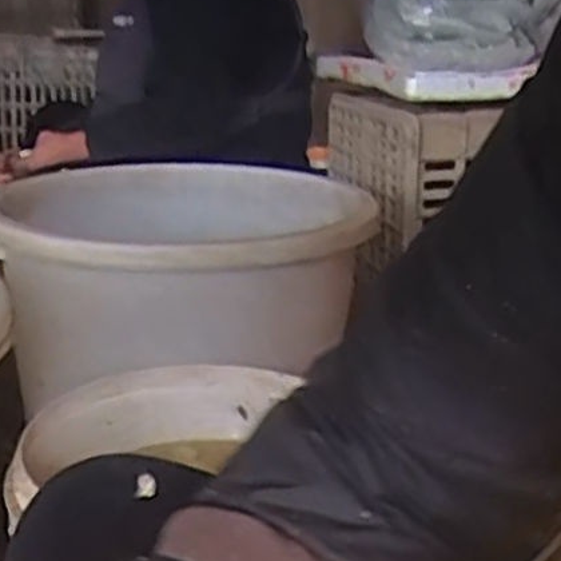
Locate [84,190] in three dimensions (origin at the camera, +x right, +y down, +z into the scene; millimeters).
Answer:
(-266, -122, 1244)

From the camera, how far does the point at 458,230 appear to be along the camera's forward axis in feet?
1.012

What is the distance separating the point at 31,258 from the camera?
95.3 centimetres

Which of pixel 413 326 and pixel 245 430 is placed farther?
pixel 245 430

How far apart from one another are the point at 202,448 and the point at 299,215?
18.31 inches

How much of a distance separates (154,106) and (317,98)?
0.295m

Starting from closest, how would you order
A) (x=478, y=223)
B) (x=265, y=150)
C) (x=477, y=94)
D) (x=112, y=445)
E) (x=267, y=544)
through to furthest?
(x=478, y=223)
(x=267, y=544)
(x=112, y=445)
(x=477, y=94)
(x=265, y=150)

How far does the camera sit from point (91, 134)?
4.778ft

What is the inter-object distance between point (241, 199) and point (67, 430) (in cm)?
52.4

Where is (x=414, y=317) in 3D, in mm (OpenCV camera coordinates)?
(46, 13, 320)

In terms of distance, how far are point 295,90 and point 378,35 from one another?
0.228 meters

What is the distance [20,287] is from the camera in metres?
1.043

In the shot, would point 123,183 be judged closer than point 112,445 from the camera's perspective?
No

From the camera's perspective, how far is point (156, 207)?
1268 mm

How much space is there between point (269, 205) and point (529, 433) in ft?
3.251

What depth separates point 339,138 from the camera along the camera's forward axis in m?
1.573

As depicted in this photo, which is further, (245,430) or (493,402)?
(245,430)

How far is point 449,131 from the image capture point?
1.314 meters

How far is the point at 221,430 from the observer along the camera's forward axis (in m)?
0.938

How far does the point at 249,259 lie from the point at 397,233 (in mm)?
496

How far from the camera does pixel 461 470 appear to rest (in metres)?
0.334

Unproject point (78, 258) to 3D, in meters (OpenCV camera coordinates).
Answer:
(-0.193, -0.021, 0.876)

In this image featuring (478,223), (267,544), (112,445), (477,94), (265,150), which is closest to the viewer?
(478,223)
